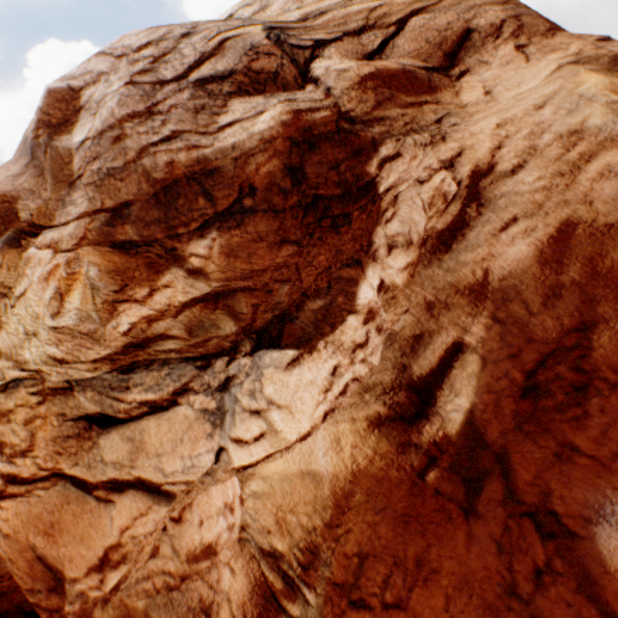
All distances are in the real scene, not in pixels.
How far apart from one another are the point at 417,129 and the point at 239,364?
6468 mm

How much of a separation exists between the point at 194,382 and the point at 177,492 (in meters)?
2.17

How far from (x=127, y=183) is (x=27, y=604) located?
35.0m

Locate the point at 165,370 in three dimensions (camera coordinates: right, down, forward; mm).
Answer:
(-3097, 1342, 10198)

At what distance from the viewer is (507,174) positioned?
7916 mm

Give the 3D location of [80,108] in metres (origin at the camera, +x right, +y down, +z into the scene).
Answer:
(-6.42, -5.70, 13.57)

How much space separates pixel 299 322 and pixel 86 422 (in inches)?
199

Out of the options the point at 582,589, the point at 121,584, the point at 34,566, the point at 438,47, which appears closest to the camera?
the point at 582,589

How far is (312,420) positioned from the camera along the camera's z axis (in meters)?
7.83

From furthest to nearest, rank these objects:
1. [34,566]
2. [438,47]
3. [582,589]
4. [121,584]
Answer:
[438,47]
[34,566]
[121,584]
[582,589]

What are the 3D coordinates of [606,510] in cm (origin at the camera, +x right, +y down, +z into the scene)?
(459, 311, 649)

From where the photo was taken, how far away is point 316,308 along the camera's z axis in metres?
9.53

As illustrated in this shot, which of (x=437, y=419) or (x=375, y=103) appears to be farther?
(x=375, y=103)

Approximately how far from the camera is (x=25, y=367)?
11297mm

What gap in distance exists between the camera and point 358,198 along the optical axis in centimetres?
952

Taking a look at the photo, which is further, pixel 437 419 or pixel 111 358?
pixel 111 358

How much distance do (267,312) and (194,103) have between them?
5.81 m

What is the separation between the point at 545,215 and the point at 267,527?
690cm

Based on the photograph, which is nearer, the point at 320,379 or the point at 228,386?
the point at 320,379

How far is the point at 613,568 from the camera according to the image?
6315 millimetres

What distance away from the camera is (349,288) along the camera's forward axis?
918cm

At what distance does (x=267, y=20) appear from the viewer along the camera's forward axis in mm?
14334

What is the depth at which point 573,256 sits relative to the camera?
22.6 feet
